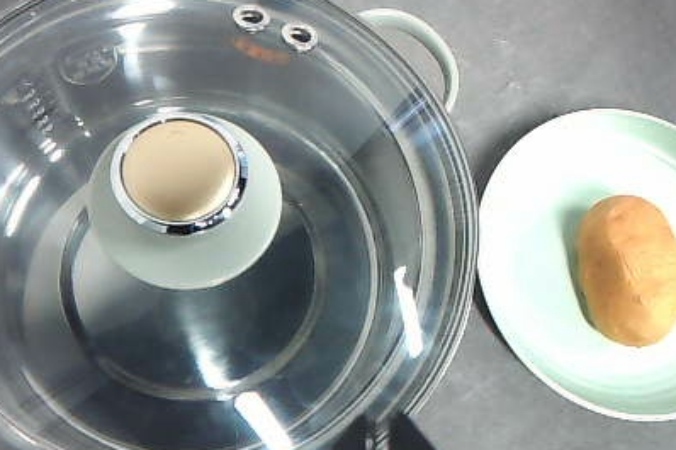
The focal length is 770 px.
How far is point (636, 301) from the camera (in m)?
0.46
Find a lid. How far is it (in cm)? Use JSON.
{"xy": [172, 241], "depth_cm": 28.3}
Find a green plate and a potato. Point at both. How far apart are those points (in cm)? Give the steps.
Green plate: at (586, 157), depth ≈ 53.5 cm
Potato: at (632, 272), depth ≈ 45.5 cm
Offset across the image ≈ 7.8 cm
Depth offset = 53.5 - 45.5 = 8.0 cm
Straight-line distance = sqrt(offset across the image^2 + depth offset^2) = sqrt(7.8^2 + 8.0^2) = 11.2 cm
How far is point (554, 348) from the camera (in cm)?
49.4
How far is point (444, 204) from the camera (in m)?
0.36
